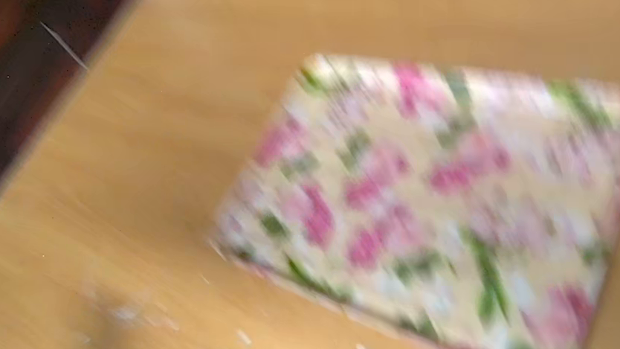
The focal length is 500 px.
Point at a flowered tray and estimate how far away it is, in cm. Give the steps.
Location: (431, 190)
Opposite edges: (267, 133), (610, 253)
Span in the image = √((610 − 267)² + (253 − 133)²) = 363 px
True span ≈ 30.1 cm
Distance from the camera = focal length × true span ÷ span in the image = 500 × 30.1 ÷ 363 = 41.5 cm
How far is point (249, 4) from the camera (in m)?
0.62
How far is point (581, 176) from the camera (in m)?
0.35
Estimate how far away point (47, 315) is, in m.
0.51
